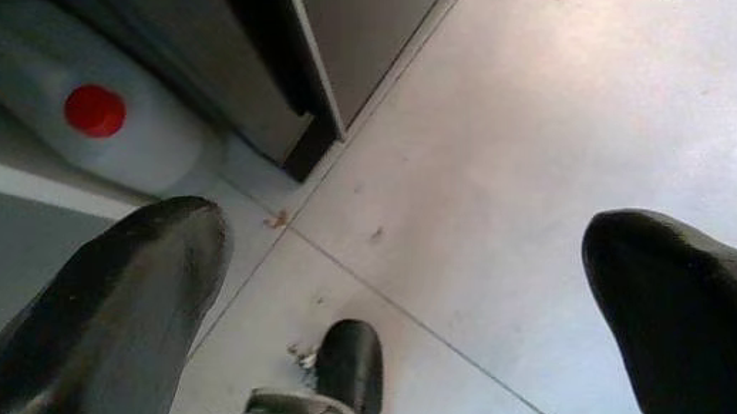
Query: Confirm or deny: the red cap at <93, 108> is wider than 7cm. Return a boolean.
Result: false
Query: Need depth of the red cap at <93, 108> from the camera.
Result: 47.4cm
